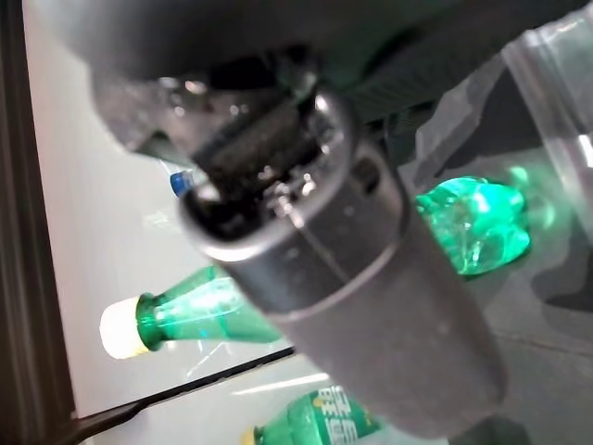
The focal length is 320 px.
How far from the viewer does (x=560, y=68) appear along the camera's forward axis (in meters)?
0.299

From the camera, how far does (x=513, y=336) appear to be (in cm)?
34.9

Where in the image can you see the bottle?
[200,311]

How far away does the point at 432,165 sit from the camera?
1.316 ft

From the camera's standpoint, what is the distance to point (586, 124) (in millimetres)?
286

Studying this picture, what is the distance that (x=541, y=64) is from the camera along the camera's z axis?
311 millimetres

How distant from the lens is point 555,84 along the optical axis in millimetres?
303

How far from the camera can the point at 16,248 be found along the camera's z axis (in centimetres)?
54.1

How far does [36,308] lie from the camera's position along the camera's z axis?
1.846 ft
